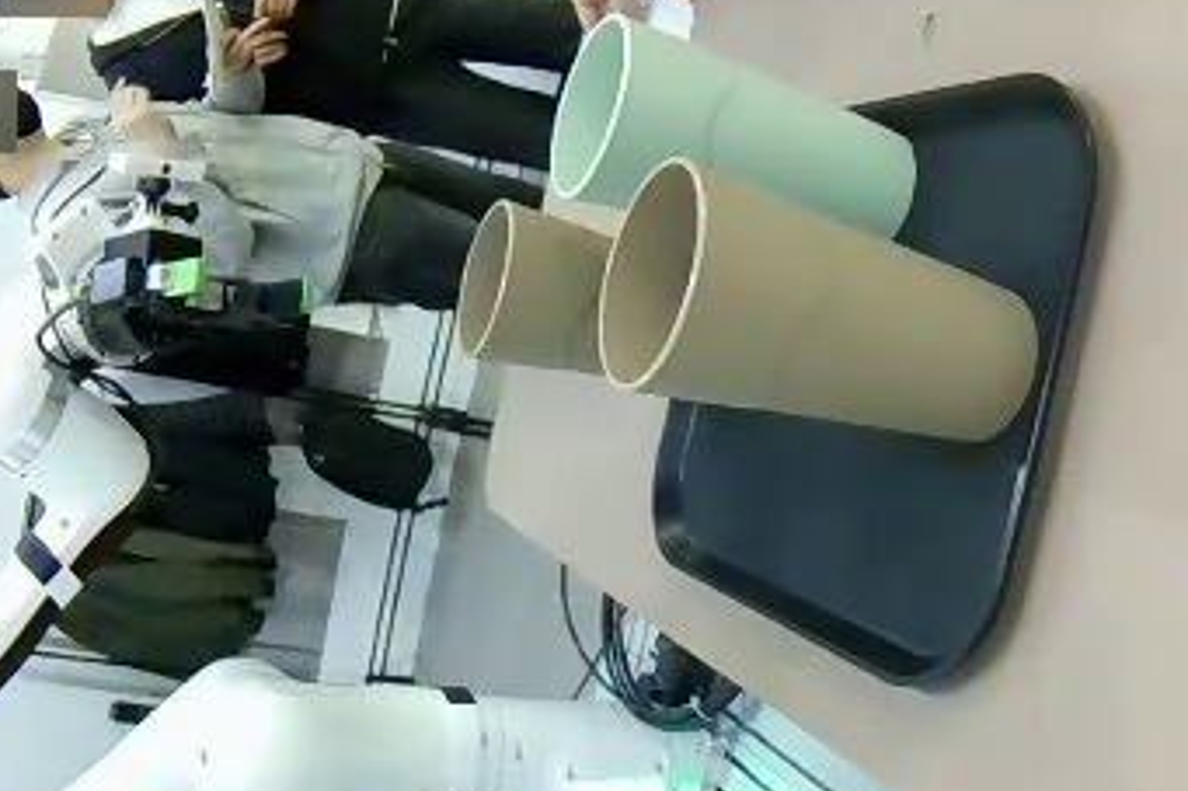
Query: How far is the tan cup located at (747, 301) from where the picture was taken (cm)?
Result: 42.1 centimeters
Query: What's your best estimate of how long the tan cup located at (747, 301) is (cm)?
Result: 17.2 centimeters
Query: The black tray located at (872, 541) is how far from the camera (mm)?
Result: 576 millimeters
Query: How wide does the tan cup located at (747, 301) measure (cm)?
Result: 7.0 centimeters
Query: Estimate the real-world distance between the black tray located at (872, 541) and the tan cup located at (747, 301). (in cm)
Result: 18.6 centimeters
